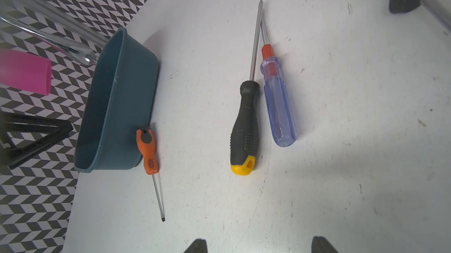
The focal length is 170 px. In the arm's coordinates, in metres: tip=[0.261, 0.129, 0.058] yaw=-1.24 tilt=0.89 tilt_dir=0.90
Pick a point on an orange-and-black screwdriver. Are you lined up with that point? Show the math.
Orange-and-black screwdriver: at (148, 149)
Where the gripper would land, going straight down: (287, 229)
Error right in the picture ~ -0.221 m
Error up in the picture ~ 0.086 m
Picture right, in the arm's axes = (cos(yaw), sin(yaw)) = (cos(-1.24), sin(-1.24)) = (0.325, -0.946)
Picture up, in the arm's axes = (-sin(yaw), cos(yaw)) = (0.946, 0.325)
Move = error right * picture right + error up * picture up = -0.221 * (0.325, -0.946) + 0.086 * (0.946, 0.325) = (0.010, 0.237) m
New position = tip + move = (0.261, 0.129) + (0.010, 0.237) = (0.271, 0.366) m
Distance to move = sqrt(0.010**2 + 0.237**2) = 0.237 m
Lined up (within 0.02 m)? 0.237 >= 0.02, so no
